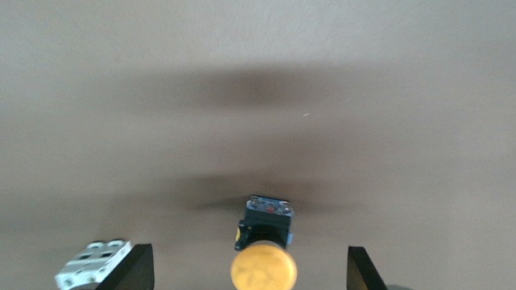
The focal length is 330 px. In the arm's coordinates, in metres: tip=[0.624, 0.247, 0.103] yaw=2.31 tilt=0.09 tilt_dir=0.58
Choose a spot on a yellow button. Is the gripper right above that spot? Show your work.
Yellow button: at (265, 272)
Going straight down, the gripper lands at: (262, 181)
Error right in the picture ≈ 0.005 m
Error up in the picture ≈ -0.029 m
Picture right, in the arm's axes = (cos(yaw), sin(yaw)) = (cos(2.31), sin(2.31)) = (-0.674, 0.739)
Picture up, in the arm's axes = (-sin(yaw), cos(yaw)) = (-0.739, -0.674)
Move = error right × picture right + error up × picture up = 0.005 × (-0.674, 0.739) + (-0.029) × (-0.739, -0.674) = (0.018, 0.023) m
New position = tip + move = (0.624, 0.247) + (0.018, 0.023) = (0.642, 0.270) m
Length of the move = √(0.018² + 0.023²) = 0.029 m
Lined up (within 0.02 m)? 0.029 ≥ 0.02, so no
